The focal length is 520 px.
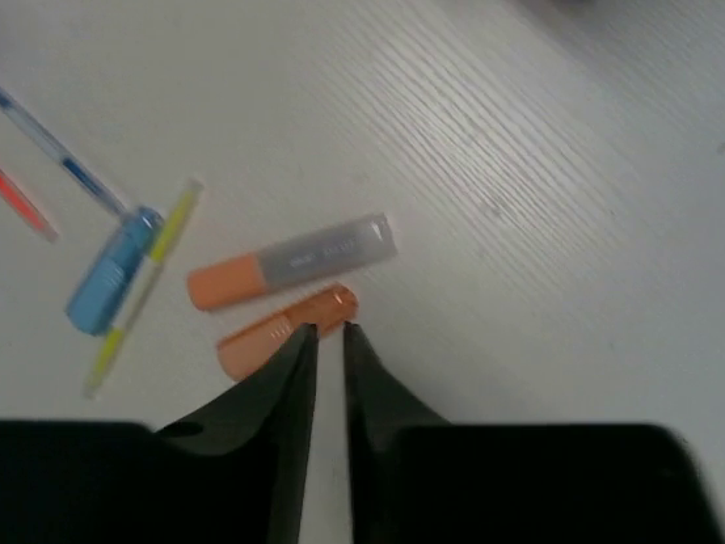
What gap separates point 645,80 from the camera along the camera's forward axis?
0.256 metres

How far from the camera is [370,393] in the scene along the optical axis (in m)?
0.093

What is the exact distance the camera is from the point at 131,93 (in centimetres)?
30.1

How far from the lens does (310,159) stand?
0.286 meters

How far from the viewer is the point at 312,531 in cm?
29.9

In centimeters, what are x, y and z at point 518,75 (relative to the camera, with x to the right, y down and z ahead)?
(8.0, -10.1, 26.6)

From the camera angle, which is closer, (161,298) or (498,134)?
(498,134)

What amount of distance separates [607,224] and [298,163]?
0.167 meters

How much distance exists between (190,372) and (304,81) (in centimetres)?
18.2

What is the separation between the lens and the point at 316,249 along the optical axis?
27.7 centimetres

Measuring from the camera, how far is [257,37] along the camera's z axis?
287mm

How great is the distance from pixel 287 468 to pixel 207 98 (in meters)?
0.255

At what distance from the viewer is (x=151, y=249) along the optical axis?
0.302 metres

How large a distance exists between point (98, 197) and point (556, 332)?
276mm

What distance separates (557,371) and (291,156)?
185mm

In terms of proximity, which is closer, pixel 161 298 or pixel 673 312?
pixel 673 312

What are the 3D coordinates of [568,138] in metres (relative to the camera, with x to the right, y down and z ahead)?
(0.105, -0.068, 0.264)

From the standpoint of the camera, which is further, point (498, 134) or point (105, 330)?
point (105, 330)

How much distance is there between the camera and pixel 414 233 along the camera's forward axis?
27.9 centimetres

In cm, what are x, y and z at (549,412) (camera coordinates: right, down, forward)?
(10.0, 7.5, 27.3)

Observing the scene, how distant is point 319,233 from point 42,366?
203 mm
